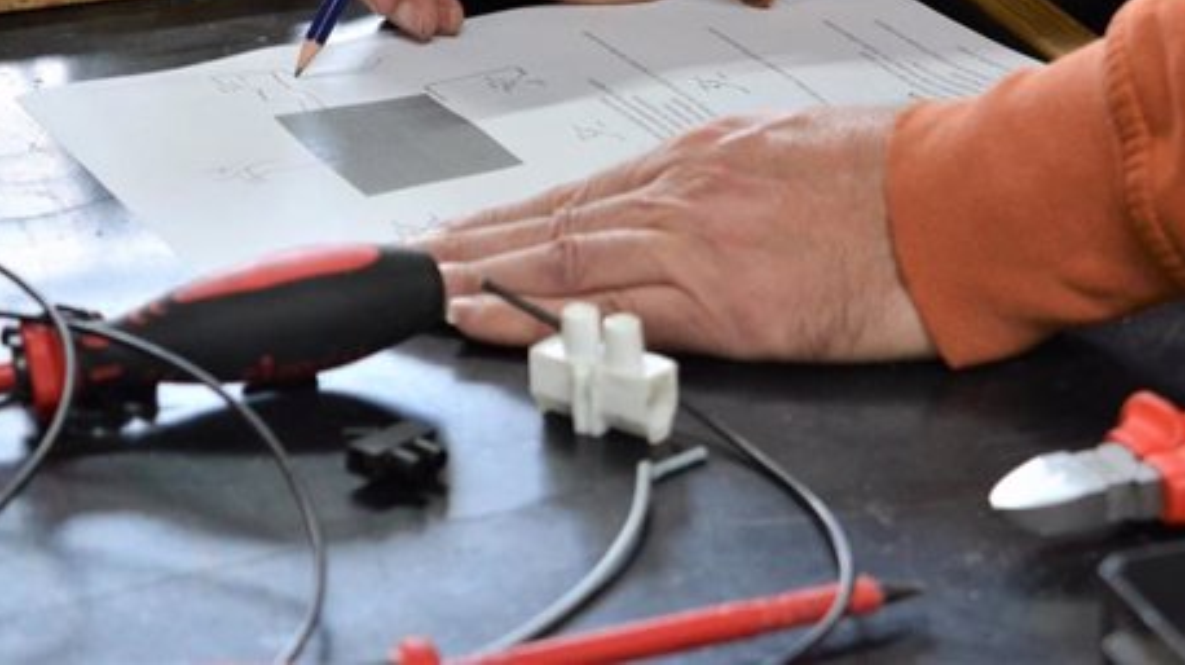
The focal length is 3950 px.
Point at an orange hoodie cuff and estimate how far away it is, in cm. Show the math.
Location: (1018, 213)
Endpoints: (1005, 355), (1028, 71)
Size in the image = sqrt((1028 - 1005)^2 + (355 - 71)^2) = 285 px
True size: about 7.3 cm
Depth = focal length * true size / size in the image = 3950 * 7.3 / 285 = 101.2 cm
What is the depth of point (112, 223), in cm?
105.5
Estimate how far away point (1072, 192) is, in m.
1.00
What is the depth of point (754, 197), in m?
1.02
